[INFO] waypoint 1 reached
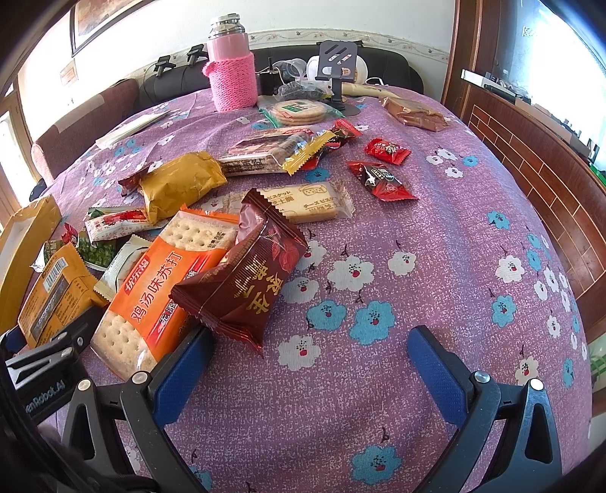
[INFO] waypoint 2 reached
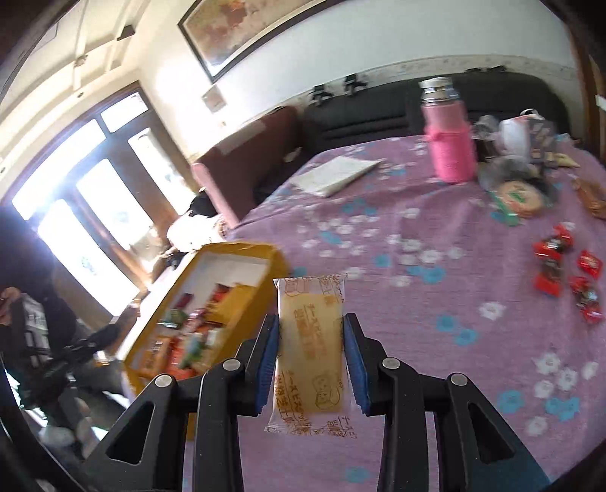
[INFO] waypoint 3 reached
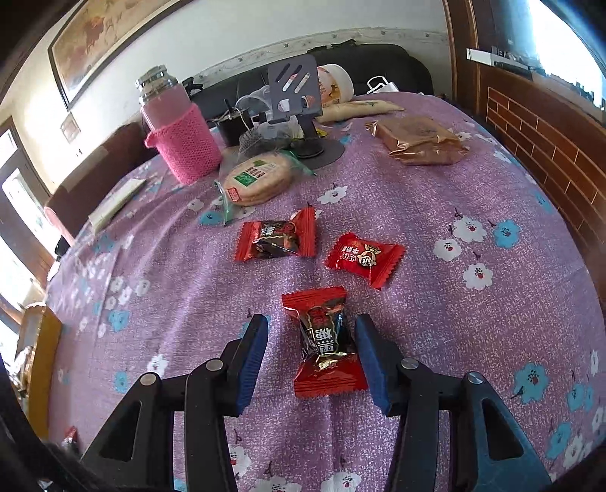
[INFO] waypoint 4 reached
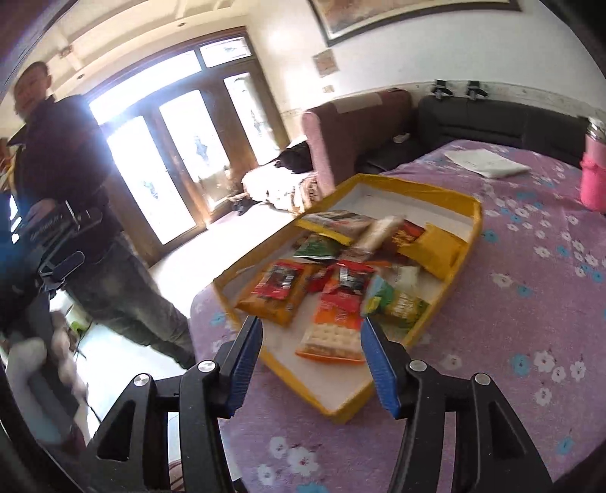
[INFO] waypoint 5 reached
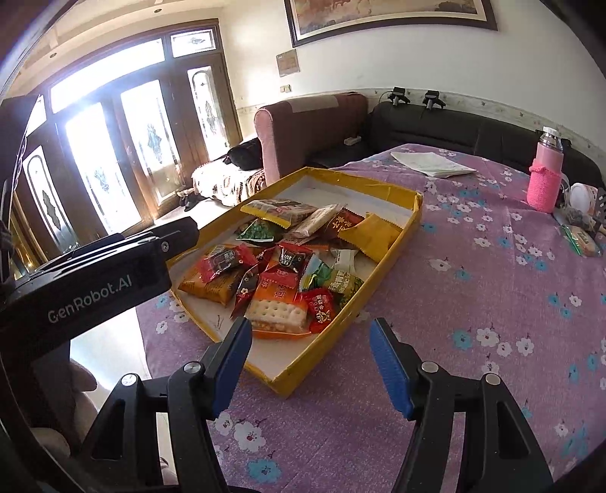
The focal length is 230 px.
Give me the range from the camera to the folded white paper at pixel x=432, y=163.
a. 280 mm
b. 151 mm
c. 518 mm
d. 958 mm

c.

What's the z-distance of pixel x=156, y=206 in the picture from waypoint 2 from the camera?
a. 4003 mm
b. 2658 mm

b.

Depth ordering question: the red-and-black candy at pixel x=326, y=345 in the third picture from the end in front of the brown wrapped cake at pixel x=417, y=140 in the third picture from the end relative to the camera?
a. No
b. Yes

b.

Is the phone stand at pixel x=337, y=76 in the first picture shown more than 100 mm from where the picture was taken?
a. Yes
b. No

a.

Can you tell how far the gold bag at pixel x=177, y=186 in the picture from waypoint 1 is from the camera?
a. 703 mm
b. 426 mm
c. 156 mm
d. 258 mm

c.

